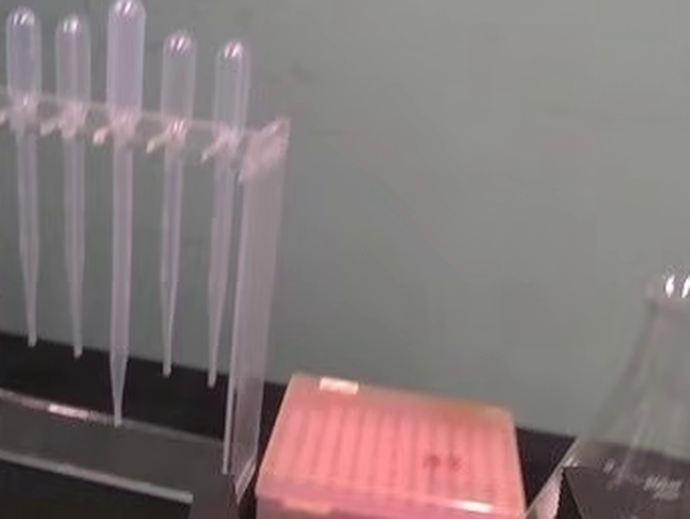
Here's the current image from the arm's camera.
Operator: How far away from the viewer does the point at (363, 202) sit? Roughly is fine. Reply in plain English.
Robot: I'd say 765 mm.
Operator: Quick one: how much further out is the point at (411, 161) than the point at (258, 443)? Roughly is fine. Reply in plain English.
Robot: About 335 mm further away.
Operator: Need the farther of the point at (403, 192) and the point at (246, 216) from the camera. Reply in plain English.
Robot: Probably the point at (403, 192).
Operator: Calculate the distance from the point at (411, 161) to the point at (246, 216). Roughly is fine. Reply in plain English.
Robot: ~440 mm
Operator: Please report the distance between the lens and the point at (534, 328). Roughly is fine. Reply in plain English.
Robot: 801 mm, roughly.
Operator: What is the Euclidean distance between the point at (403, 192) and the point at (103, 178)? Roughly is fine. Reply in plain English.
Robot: Straight line: 296 mm.
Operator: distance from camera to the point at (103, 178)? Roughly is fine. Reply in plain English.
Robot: 781 mm or so.
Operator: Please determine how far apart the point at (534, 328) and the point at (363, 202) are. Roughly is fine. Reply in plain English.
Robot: Best guess: 217 mm.
